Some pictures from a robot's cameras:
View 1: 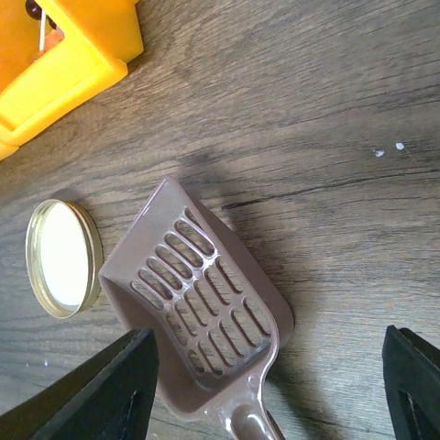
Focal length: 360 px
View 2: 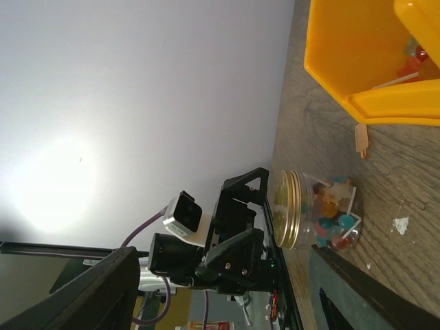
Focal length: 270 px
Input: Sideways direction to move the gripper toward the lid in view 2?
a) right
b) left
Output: a) right
